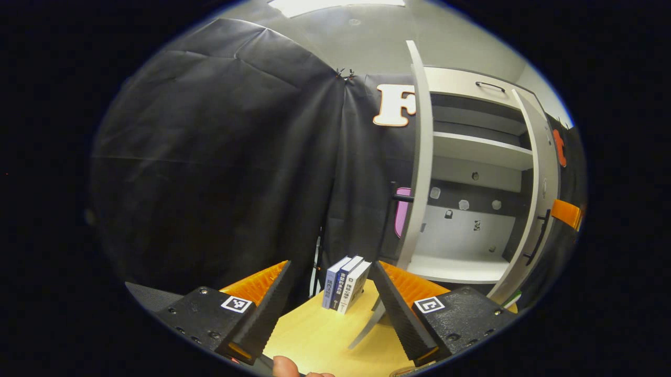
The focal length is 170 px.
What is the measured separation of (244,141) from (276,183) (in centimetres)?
19.3

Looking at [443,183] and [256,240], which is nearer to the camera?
[256,240]

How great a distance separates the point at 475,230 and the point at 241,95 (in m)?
1.001

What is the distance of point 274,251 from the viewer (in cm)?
57.4

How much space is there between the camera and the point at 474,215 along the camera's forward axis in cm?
49.9

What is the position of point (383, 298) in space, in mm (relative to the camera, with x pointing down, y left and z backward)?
(91, -36, -97)

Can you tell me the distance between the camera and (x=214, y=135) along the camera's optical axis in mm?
340

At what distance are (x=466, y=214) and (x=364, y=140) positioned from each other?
0.621 metres

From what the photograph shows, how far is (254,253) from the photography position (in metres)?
0.493

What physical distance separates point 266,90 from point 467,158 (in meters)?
0.787

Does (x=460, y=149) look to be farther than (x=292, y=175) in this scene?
No

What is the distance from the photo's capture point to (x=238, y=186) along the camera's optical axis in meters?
0.433

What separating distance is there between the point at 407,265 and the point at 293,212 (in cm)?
54.1

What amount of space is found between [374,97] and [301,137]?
52.3 cm

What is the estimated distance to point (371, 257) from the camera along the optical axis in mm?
787

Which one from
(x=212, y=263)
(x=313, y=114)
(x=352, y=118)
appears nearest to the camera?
(x=212, y=263)

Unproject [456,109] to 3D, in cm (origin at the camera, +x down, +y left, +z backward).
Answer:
(-32.9, -42.8, -41.0)

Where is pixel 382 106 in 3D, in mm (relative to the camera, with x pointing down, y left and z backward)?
(-494, -240, -735)

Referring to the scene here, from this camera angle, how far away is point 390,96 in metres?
0.710

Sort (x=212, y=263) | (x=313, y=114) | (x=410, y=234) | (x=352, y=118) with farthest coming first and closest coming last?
(x=352, y=118) → (x=313, y=114) → (x=212, y=263) → (x=410, y=234)

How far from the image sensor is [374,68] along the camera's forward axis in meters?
0.805

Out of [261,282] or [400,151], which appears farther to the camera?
[400,151]

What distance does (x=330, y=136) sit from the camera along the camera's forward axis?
78.3 centimetres
